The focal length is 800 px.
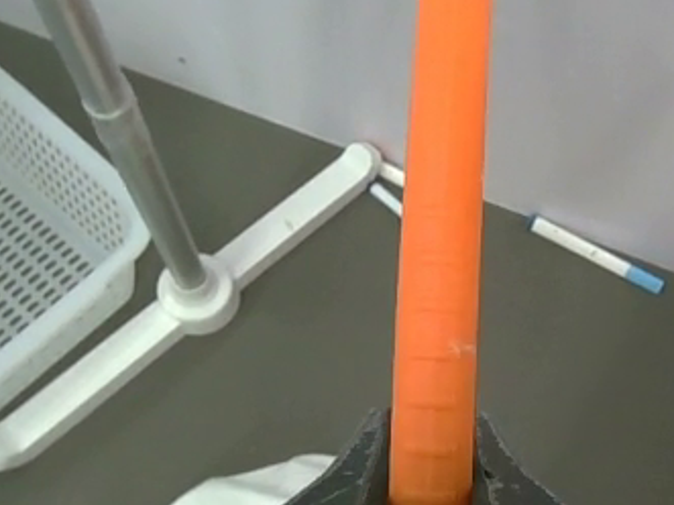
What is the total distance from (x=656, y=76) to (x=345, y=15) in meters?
0.22

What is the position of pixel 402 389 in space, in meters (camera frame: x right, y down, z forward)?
(0.008, 0.017, 0.100)

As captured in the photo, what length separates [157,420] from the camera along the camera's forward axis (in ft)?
1.97

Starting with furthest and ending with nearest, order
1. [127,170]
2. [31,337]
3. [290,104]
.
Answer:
[290,104], [31,337], [127,170]

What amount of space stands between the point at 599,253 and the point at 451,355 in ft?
1.87

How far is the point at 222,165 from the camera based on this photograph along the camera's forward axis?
71.3 centimetres

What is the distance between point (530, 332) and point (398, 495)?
53.4cm

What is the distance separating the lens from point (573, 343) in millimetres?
605

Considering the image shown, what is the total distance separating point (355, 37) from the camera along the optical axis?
59.2 cm

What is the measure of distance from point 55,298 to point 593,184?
425mm

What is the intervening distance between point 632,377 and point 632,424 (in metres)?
0.04

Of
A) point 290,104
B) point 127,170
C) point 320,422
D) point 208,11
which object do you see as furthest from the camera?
point 290,104

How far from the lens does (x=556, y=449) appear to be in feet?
1.85

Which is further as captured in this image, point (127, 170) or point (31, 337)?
point (31, 337)

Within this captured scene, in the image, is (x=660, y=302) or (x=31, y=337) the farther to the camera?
(x=660, y=302)

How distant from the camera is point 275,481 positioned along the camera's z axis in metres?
0.53

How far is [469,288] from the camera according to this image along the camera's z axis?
10.1cm

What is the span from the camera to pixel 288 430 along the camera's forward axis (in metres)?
0.59

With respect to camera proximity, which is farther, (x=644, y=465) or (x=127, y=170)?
(x=644, y=465)

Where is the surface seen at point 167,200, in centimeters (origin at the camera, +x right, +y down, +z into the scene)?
(-10.0, -3.0, 50.4)

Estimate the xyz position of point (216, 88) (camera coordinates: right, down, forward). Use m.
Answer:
(-0.102, -0.142, 0.735)

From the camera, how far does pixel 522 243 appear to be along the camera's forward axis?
2.139ft

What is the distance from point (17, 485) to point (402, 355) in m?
0.56
